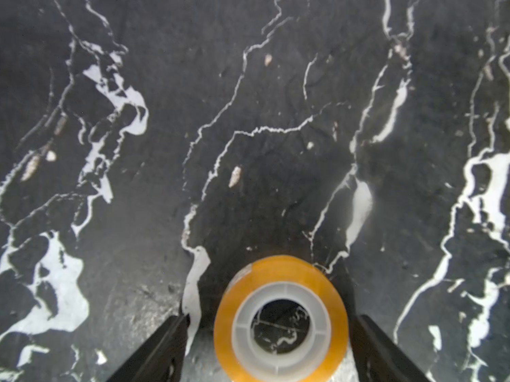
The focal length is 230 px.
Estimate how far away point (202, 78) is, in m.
0.091
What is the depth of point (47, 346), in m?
0.096
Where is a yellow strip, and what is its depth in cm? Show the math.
Position in the image: (274, 269)
Endpoints: (232, 380), (329, 281)
Span in pixels = √((329 - 232)² + (380 - 281)²) = 139 px
Actual span ≈ 5.3 cm
Distance from the camera = focal length × actual span / span in pixels = 230 × 5.3 / 139 = 8.8 cm
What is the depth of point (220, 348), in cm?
9.0
